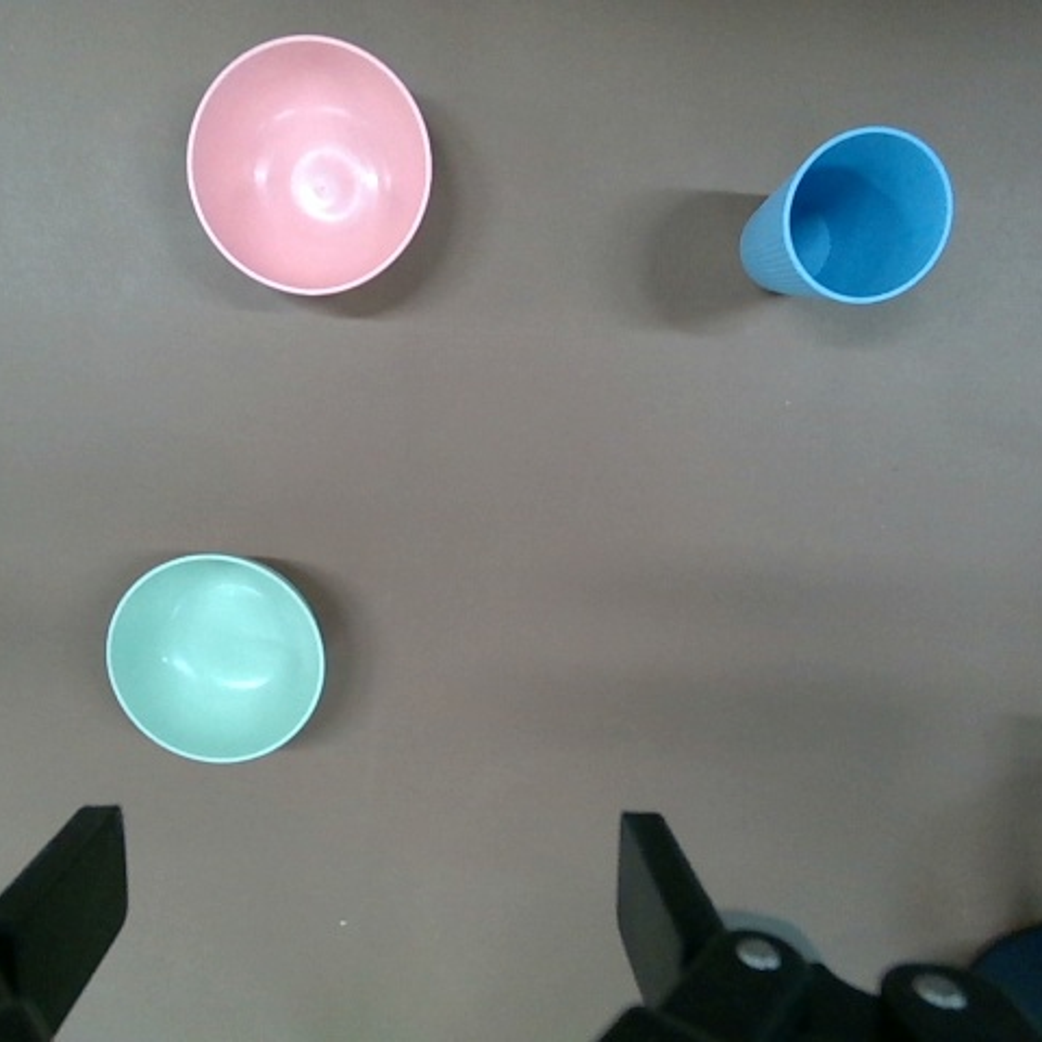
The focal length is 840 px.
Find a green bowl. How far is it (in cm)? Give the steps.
Pixel: (215, 645)
Opposite edges: (107, 658), (324, 658)
Span in the image = 324 - 107 = 217 px
Real span ~ 13.4 cm
Distance from the camera = focal length * real span / span in the image = 840 * 13.4 / 217 = 51.9 cm
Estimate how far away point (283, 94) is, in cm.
47.7
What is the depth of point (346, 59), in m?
0.460
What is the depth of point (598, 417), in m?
0.534
